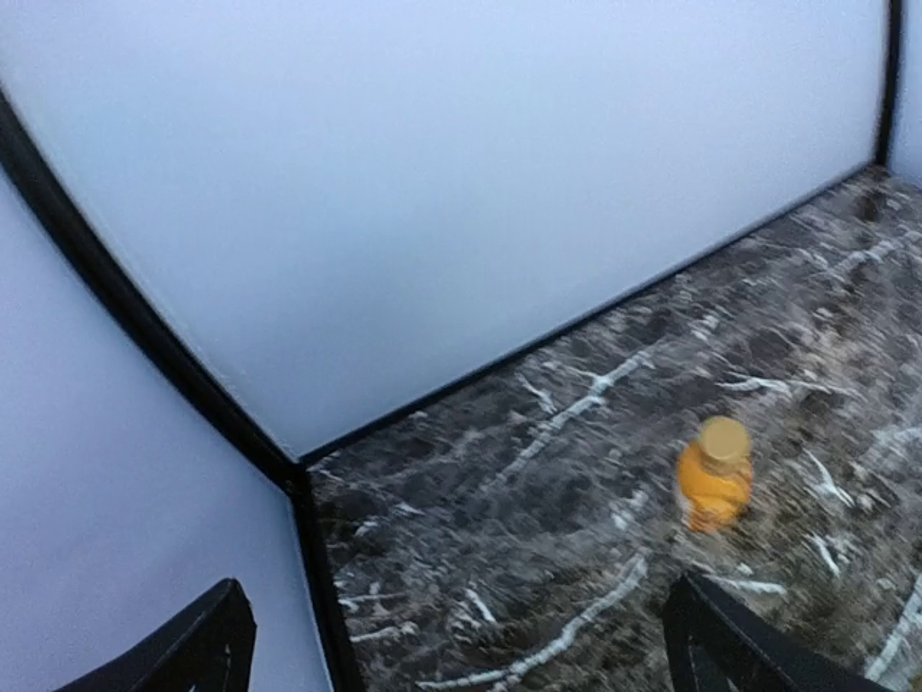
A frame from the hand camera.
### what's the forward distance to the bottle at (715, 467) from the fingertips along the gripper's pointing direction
19.6 centimetres.

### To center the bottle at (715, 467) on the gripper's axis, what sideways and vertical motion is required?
Right by 19.2 centimetres / down by 12.4 centimetres.

